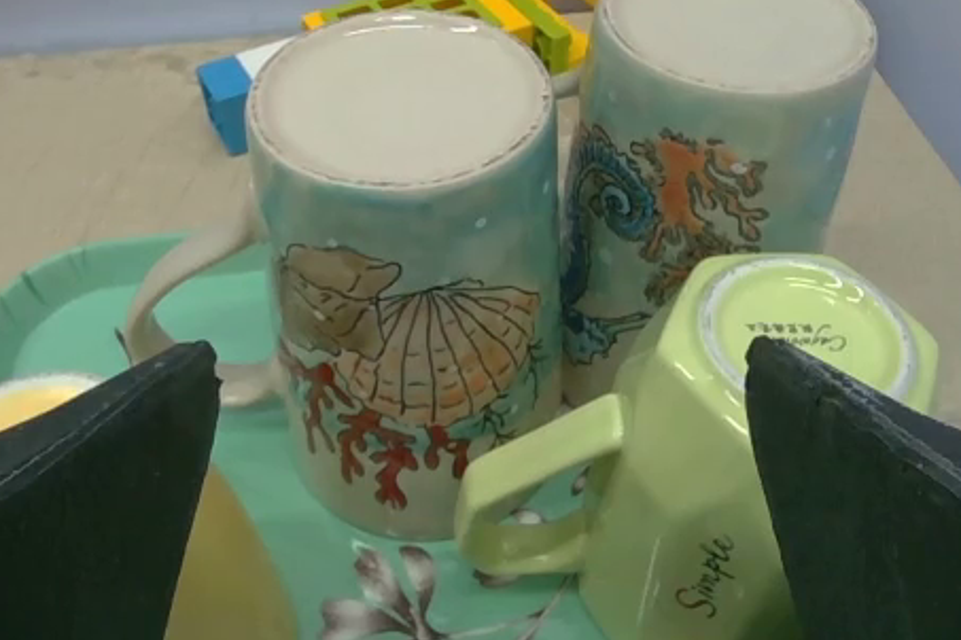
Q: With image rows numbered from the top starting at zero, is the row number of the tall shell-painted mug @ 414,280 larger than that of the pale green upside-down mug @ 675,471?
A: no
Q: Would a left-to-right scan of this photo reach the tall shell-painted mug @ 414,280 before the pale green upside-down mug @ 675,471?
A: yes
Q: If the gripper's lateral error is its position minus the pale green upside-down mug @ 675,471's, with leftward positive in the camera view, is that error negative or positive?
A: positive
